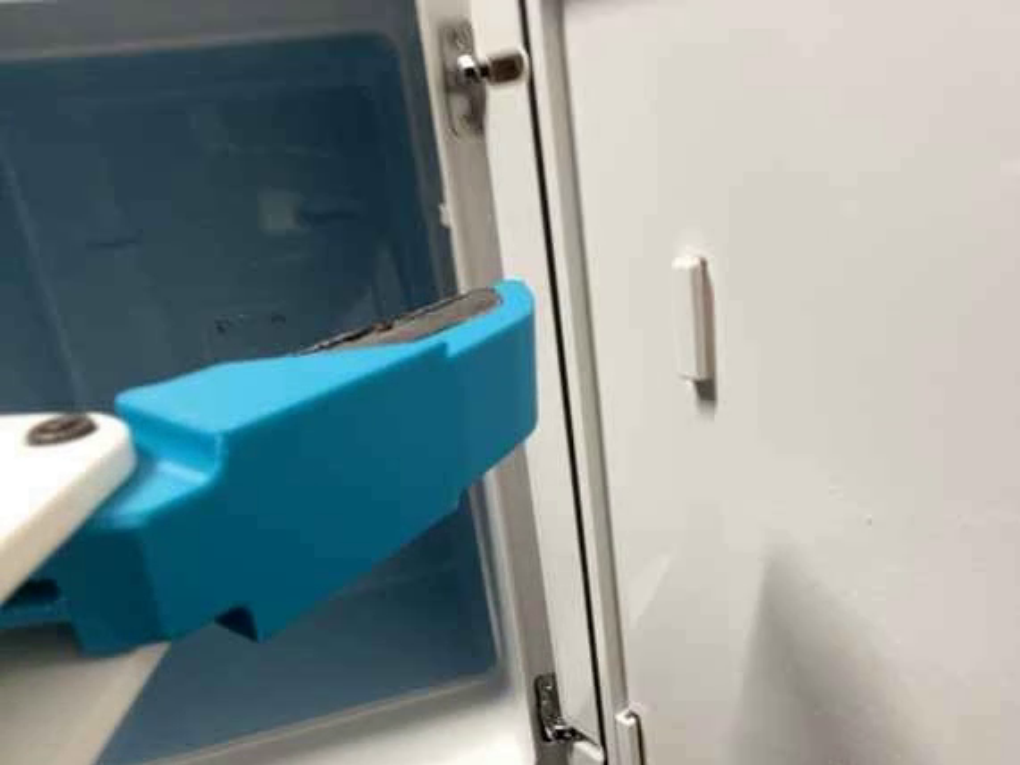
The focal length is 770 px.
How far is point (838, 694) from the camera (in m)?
0.219
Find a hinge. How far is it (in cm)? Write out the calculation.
Position in the image: (554, 728)
Opposite edges: (536, 679), (565, 740)
Size in the image = sqrt((565 - 536)^2 + (740 - 679)^2) = 68 px
Real size: about 2.8 cm
Distance = focal length * real size / size in the image = 770 * 2.8 / 68 = 31.7 cm
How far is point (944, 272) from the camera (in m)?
0.163
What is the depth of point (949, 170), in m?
0.156
